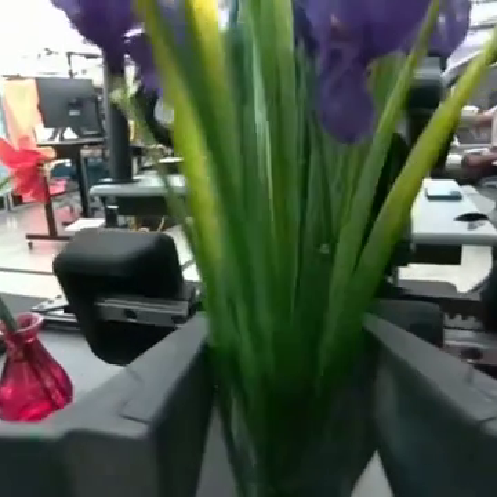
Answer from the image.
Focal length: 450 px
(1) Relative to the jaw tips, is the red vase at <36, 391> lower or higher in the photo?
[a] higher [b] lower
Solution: [b] lower
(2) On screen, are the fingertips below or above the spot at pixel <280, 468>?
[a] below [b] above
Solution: [b] above
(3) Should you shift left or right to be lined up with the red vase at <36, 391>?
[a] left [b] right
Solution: [a] left
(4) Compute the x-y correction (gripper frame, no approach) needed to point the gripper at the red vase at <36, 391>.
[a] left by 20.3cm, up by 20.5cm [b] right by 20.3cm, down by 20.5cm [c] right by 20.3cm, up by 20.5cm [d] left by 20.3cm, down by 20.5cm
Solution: [d] left by 20.3cm, down by 20.5cm
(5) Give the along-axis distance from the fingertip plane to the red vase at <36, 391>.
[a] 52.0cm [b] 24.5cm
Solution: [b] 24.5cm
